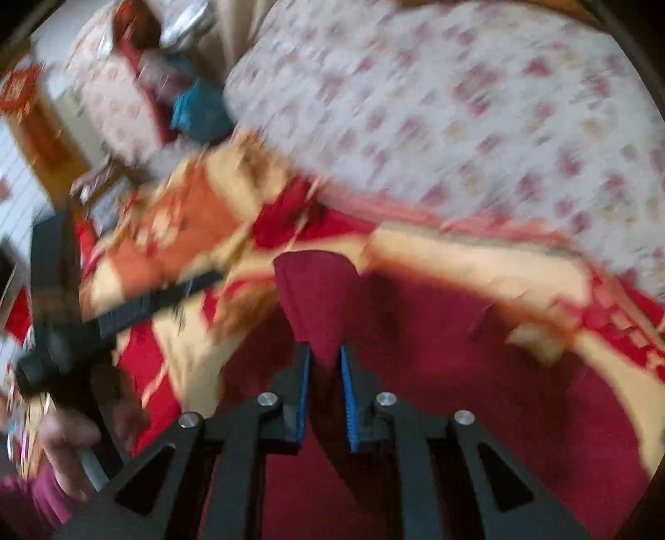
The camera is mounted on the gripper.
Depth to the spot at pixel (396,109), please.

about 26.7cm

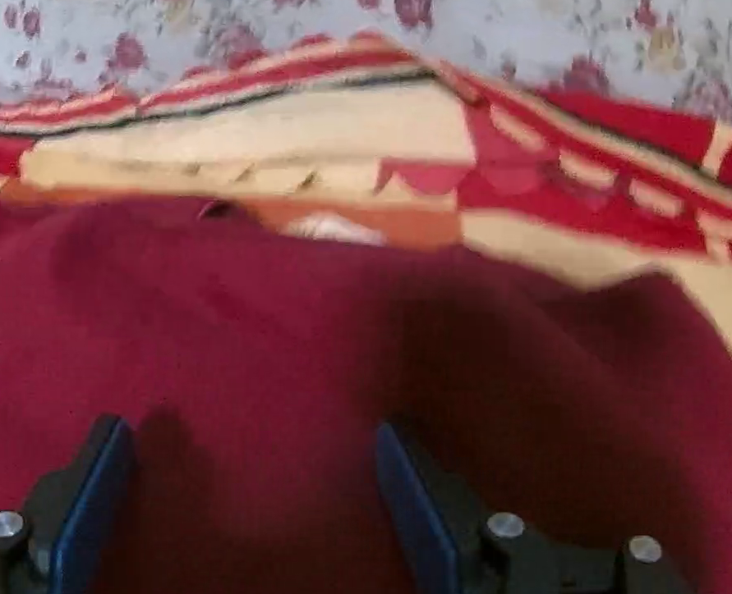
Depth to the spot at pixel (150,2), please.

about 23.7cm

